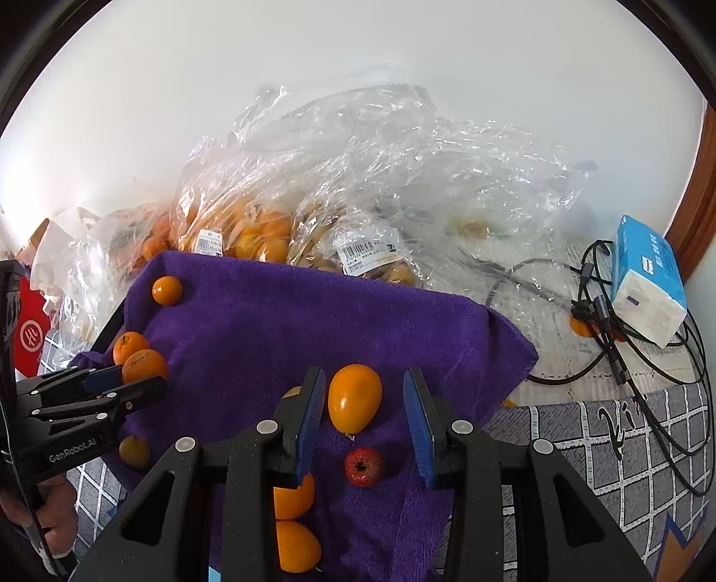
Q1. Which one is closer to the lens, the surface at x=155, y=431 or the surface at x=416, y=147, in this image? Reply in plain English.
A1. It's the surface at x=155, y=431.

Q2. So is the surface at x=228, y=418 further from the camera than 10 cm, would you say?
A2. Yep.

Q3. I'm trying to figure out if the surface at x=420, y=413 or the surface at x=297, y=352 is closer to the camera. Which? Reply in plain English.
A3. The surface at x=420, y=413 is in front.

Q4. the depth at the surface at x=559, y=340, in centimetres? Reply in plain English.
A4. 18.3 cm from the camera.

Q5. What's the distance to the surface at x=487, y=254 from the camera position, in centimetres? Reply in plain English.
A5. Roughly 23.2 cm.

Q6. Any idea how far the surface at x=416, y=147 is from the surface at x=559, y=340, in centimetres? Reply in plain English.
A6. I'd say 20.0 cm.

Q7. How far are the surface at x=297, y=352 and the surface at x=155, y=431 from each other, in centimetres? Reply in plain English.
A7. Roughly 14.0 cm.

